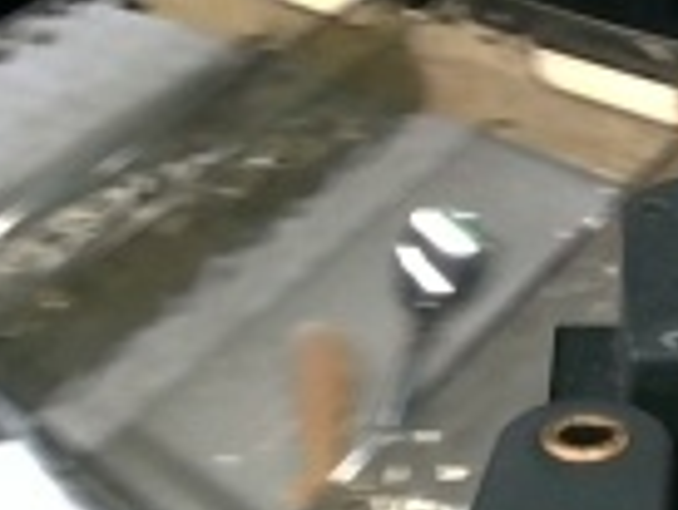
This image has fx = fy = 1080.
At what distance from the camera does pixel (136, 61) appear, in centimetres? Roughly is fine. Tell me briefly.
The camera sees pixel (136, 61) at a depth of 61 cm.
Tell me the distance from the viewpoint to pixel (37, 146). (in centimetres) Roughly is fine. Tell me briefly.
Pixel (37, 146) sits 60 cm from the camera.
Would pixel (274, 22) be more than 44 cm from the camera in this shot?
yes
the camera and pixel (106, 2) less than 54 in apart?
yes
